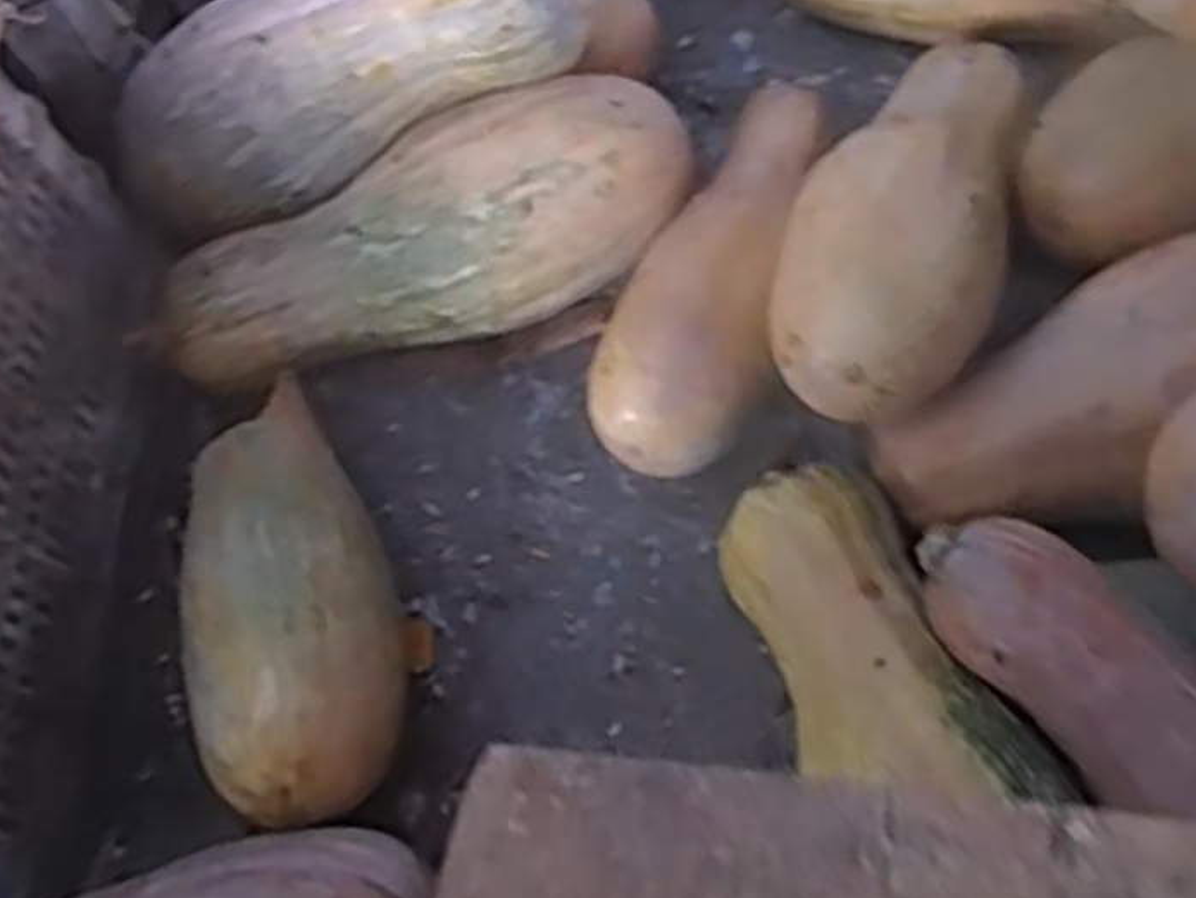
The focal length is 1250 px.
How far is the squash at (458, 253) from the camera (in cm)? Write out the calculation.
Endpoints: (162, 325), (690, 151)
True size: about 38.2 cm
Size in the image = sqrt((690 - 162)^2 + (325 - 151)^2) = 556 px
Depth = focal length * true size / size in the image = 1250 * 38.2 / 556 = 85.9 cm
